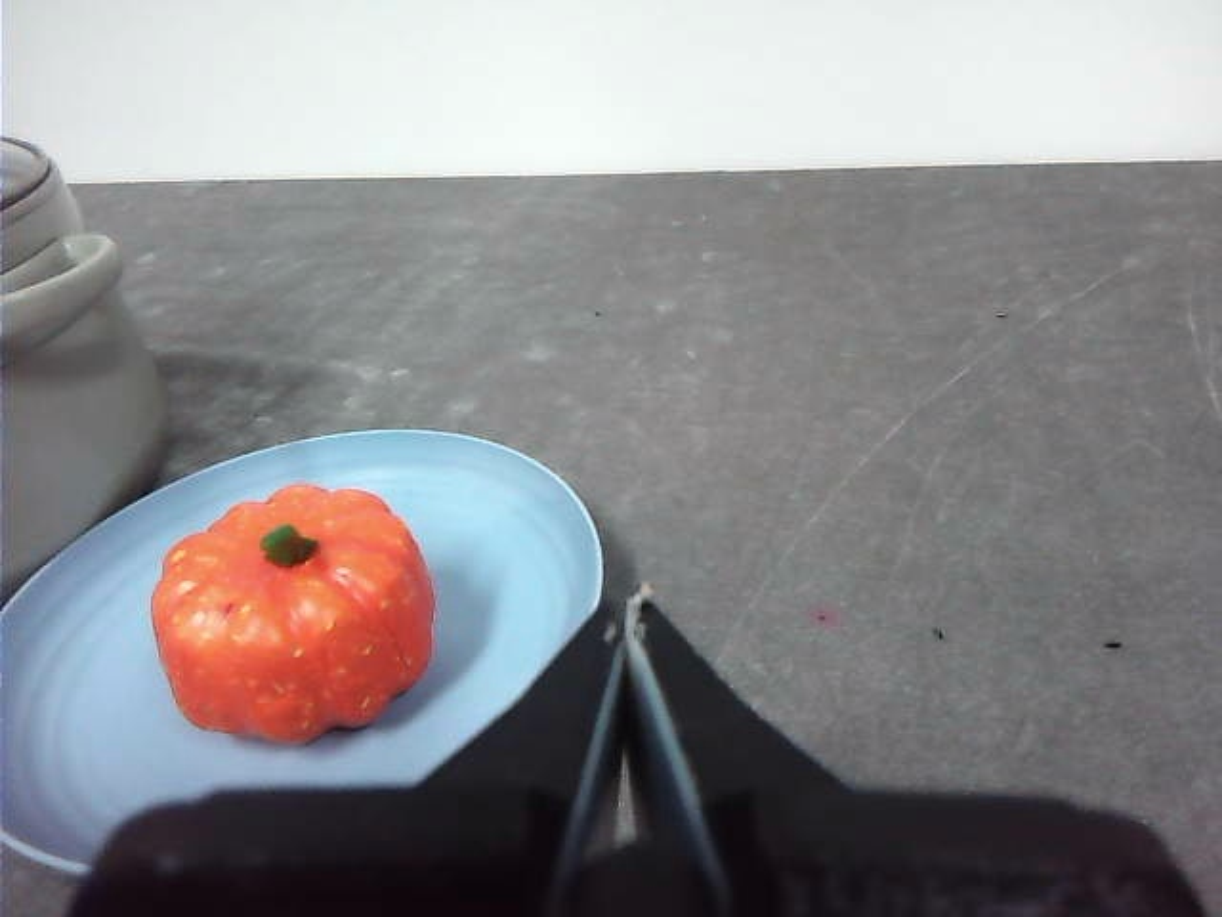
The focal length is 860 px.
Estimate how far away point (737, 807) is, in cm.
6.5
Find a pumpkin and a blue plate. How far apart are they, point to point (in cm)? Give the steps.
Pumpkin: pixel (294, 606), depth ≈ 23.6 cm
Blue plate: pixel (100, 744), depth ≈ 26.6 cm
Gap in the image plane ≈ 8.6 cm
Depth gap = 26.6 - 23.6 = 3.0 cm
Straight-line distance = √(gap in the image plane² + depth gap²) = √(8.6² + 3.0²) = 9.1 cm
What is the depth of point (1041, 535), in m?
0.318
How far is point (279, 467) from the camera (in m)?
0.358
